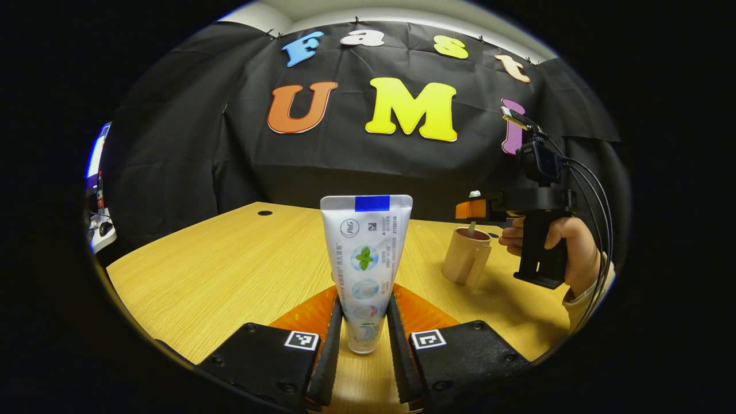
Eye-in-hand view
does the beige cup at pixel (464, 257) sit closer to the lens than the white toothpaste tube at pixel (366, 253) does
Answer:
no
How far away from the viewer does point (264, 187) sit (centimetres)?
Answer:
65.1
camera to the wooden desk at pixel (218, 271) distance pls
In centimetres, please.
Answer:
21.9
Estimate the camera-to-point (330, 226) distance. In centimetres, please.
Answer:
8.4
